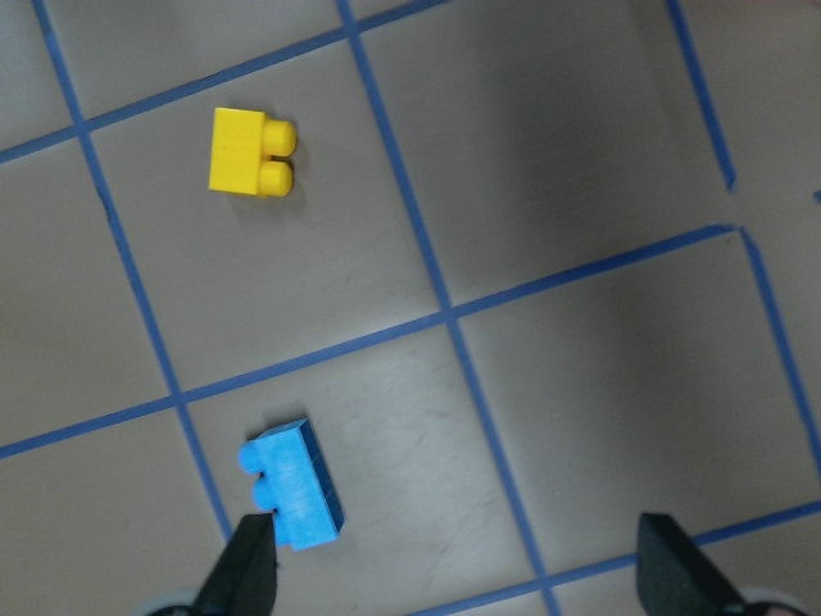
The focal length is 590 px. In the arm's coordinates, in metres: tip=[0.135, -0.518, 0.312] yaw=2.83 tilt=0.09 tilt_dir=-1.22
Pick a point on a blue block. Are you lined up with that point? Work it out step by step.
Blue block: at (295, 487)
Where the gripper would land: (456, 365)
Offset right in the image ≈ -0.128 m
Offset up in the image ≈ -0.089 m
Image right, in the arm's axes = (cos(yaw), sin(yaw)) = (cos(2.83), sin(2.83)) = (-0.952, 0.307)
Image up, in the arm's axes = (-sin(yaw), cos(yaw)) = (-0.307, -0.952)
Move = offset right × image right + offset up × image up = -0.128 × (-0.952, 0.307) + (-0.089) × (-0.307, -0.952) = (0.149, 0.045) m
Goal = tip + move = (0.135, -0.518) + (0.149, 0.045) = (0.284, -0.473) m
Length of the move = √(0.149² + 0.045²) = 0.156 m
Lined up (within 0.02 m)? 0.156 ≥ 0.02, so no
